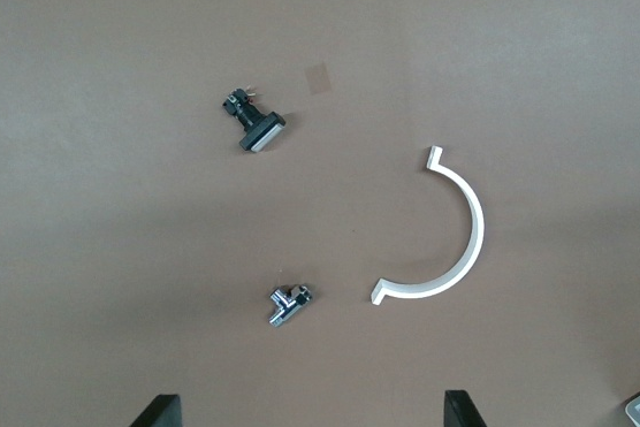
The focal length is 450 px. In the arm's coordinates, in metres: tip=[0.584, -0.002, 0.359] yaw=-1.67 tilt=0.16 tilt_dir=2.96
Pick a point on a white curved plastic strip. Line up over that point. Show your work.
White curved plastic strip: at (433, 287)
Where the gripper would land: (337, 212)
Gap right in the picture ≈ 0.110 m
Gap up in the picture ≈ -0.090 m
Picture right, in the arm's axes = (cos(yaw), sin(yaw)) = (cos(-1.67), sin(-1.67)) = (-0.099, -0.995)
Picture up, in the arm's axes = (-sin(yaw), cos(yaw)) = (0.995, -0.099)
Move = gap right × picture right + gap up × picture up = 0.110 × (-0.099, -0.995) + (-0.090) × (0.995, -0.099) = (-0.100, -0.101) m
Target = tip + move = (0.584, -0.002) + (-0.100, -0.101) = (0.484, -0.103) m
Length of the move = √((-0.100)² + (-0.101)²) = 0.142 m
Already lined up (within 0.02 m)? 0.142 ≥ 0.02, so no
